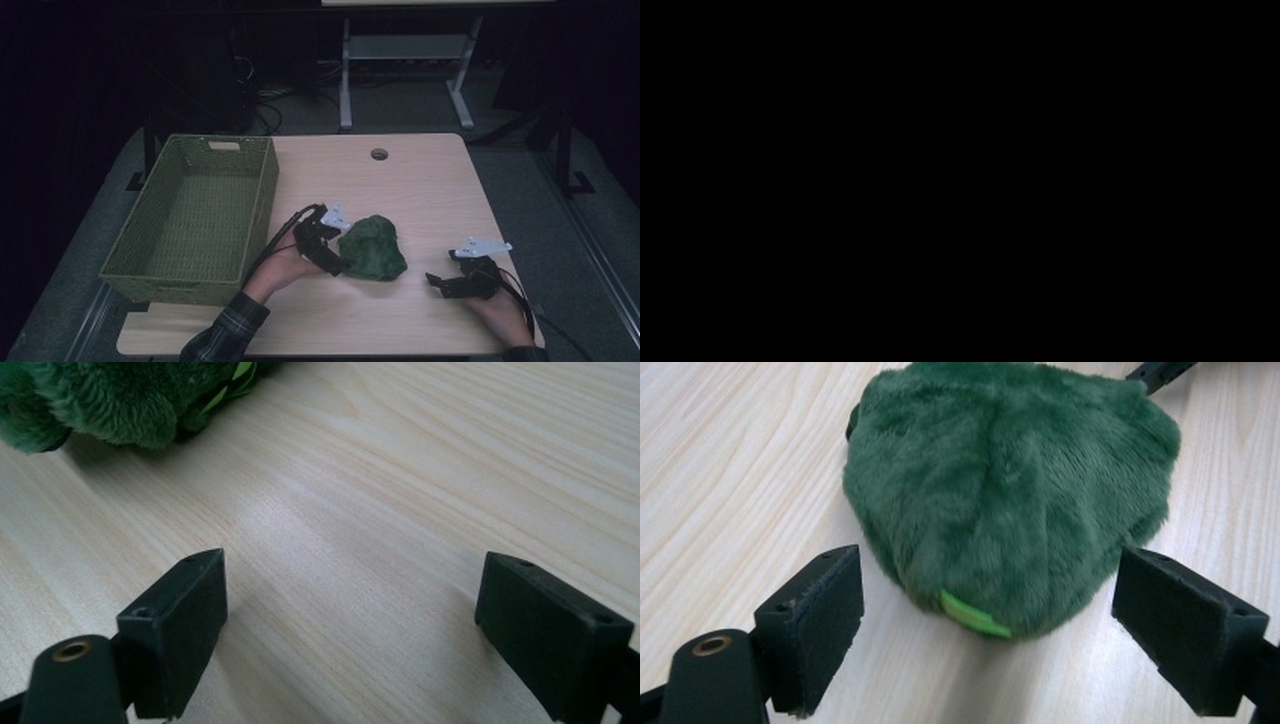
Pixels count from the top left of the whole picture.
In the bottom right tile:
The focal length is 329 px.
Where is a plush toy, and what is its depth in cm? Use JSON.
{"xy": [1010, 489], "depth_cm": 12.4}
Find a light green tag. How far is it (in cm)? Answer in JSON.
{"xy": [973, 613], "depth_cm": 12.5}
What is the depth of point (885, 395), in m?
0.15
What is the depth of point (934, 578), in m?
0.12
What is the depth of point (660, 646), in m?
0.17
